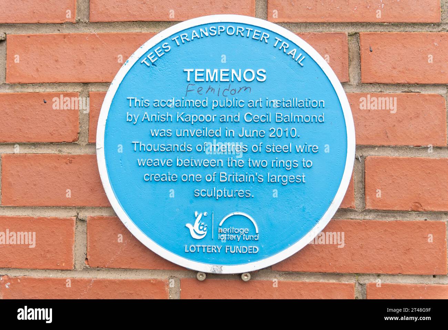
Is the blue circular plaque more than 23 centimeters wide, edge to edge?
Options: Yes | No
Answer:
Yes
length the red brick at x=264, y=290 please
Options: 11.3 centimeters | 3.1 centimeters | 21.5 centimeters | 5.9 centimeters
Answer:
21.5 centimeters
Determine the physical width of the white plaque border.
Options: 67.1 centimeters | 143.0 centimeters | 31.5 centimeters
Answer:
31.5 centimeters
